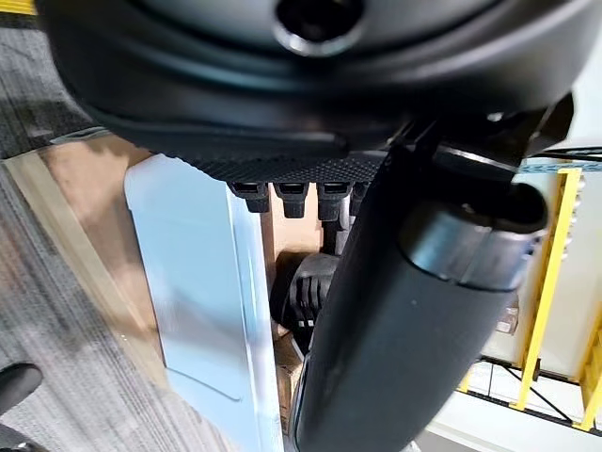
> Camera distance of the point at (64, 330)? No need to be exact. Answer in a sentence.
The camera is separated from the point at (64, 330) by 543 millimetres.
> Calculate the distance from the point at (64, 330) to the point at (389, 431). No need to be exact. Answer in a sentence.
The distance of the point at (64, 330) from the point at (389, 431) is about 692 millimetres.
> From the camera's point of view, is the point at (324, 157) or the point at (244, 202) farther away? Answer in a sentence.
In terms of distance to the camera, between the point at (244, 202) and the point at (324, 157) the larger belongs to the point at (244, 202).
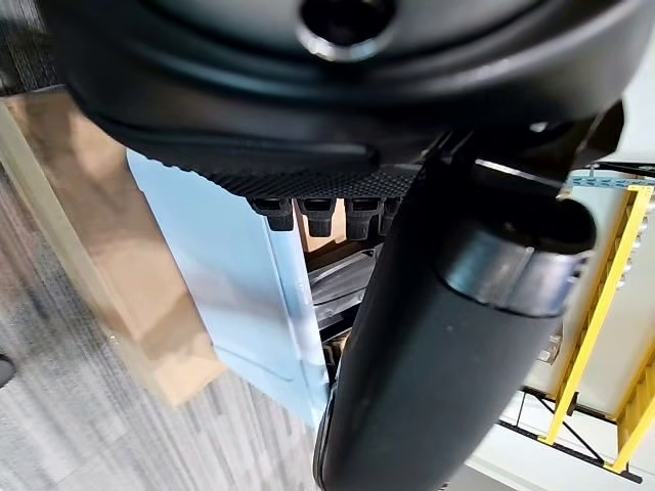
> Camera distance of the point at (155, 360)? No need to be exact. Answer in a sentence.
The camera is separated from the point at (155, 360) by 534 millimetres.
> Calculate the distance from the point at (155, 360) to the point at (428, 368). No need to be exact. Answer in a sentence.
The distance of the point at (155, 360) from the point at (428, 368) is about 599 millimetres.
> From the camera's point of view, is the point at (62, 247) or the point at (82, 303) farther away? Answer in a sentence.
In terms of distance to the camera, between the point at (82, 303) and the point at (62, 247) the larger belongs to the point at (82, 303).
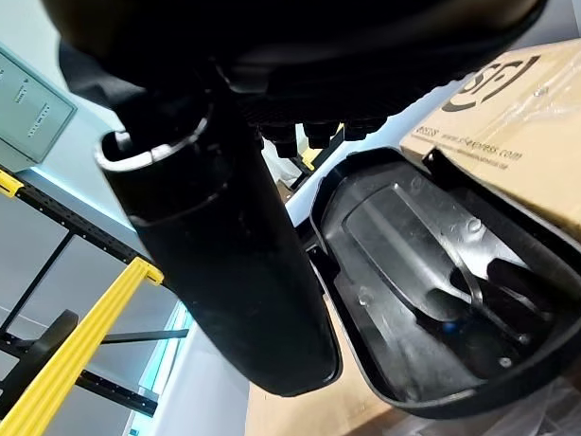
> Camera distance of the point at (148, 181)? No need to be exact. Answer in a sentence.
The camera is separated from the point at (148, 181) by 53 millimetres.
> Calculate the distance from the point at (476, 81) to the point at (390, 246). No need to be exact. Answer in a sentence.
The distance of the point at (476, 81) from the point at (390, 246) is about 188 millimetres.
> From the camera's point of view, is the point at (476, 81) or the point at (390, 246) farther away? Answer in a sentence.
In terms of distance to the camera, between the point at (390, 246) and the point at (476, 81) the larger belongs to the point at (476, 81).
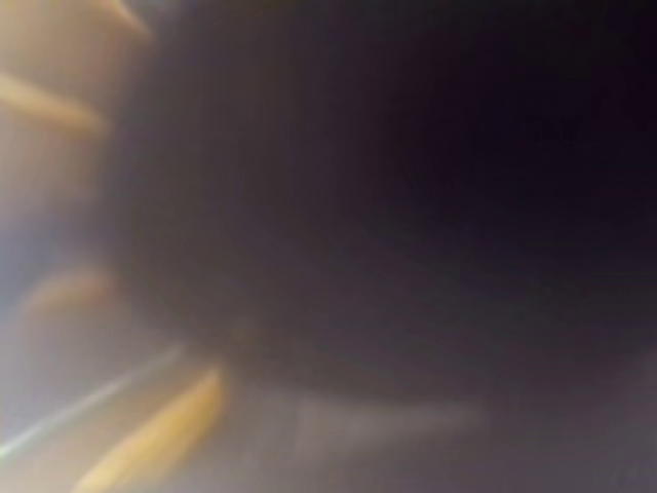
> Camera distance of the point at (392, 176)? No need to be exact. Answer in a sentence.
The camera is separated from the point at (392, 176) by 71 millimetres.
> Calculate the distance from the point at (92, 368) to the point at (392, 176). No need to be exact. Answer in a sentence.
The distance of the point at (92, 368) from the point at (392, 176) is about 84 millimetres.
